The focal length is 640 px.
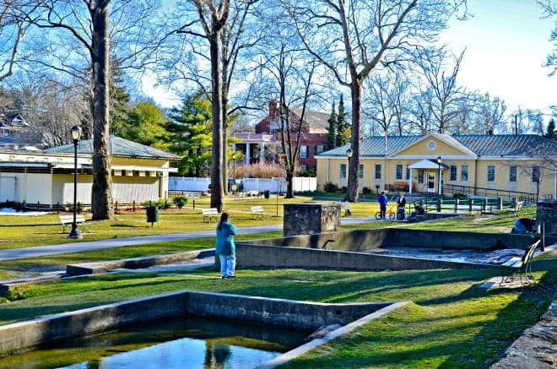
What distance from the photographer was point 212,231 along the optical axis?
26719 millimetres

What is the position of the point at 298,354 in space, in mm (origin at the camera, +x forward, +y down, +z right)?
(6973, 1851, 216)

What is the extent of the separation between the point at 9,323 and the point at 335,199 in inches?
1885

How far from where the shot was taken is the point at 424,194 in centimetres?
5897

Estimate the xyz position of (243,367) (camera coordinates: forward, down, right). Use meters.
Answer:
(8.34, 2.39, -0.46)

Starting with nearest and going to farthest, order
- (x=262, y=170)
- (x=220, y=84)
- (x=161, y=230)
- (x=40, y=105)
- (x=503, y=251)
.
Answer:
(x=503, y=251) → (x=161, y=230) → (x=220, y=84) → (x=40, y=105) → (x=262, y=170)

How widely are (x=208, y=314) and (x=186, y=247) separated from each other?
934 cm

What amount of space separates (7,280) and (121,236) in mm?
9777

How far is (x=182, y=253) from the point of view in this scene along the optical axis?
18125mm

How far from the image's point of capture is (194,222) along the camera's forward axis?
3161 cm

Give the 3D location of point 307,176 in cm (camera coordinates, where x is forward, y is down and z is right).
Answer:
(7838, -93, 357)

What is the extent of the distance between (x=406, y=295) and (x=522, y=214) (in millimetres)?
26377

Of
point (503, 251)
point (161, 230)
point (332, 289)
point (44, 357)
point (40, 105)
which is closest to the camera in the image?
point (44, 357)

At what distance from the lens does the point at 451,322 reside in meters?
8.45

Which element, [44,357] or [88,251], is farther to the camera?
[88,251]

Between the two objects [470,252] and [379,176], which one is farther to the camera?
[379,176]

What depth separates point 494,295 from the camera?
1012cm

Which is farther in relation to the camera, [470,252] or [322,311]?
[470,252]

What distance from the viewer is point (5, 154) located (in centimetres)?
3688

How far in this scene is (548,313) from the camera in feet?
25.7

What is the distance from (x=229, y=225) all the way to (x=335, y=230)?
327 inches

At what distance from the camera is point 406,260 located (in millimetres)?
14961

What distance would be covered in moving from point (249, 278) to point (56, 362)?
592cm
